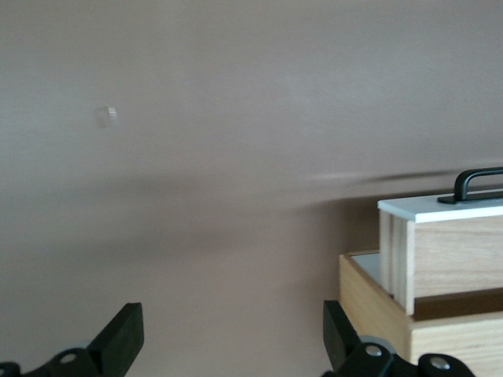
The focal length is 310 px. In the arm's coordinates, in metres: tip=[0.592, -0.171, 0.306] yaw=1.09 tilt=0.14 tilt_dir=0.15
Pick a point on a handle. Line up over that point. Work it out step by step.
Handle: at (460, 196)
Going straight down, the gripper lands at: (230, 192)
Gap right in the picture ≈ 0.263 m
Gap up in the picture ≈ 0.014 m
Picture right, in the arm's axes = (cos(yaw), sin(yaw)) = (cos(1.09), sin(1.09)) = (0.462, 0.887)
Picture up, in the arm's axes = (-sin(yaw), cos(yaw)) = (-0.887, 0.462)
Move = gap right × picture right + gap up × picture up = 0.263 × (0.462, 0.887) + 0.014 × (-0.887, 0.462) = (0.109, 0.240) m
Goal = tip + move = (0.592, -0.171) + (0.109, 0.240) = (0.701, 0.069) m
Length of the move = √(0.109² + 0.240²) = 0.264 m
Lined up to begin with (within 0.02 m)? 0.264 ≥ 0.02, so no
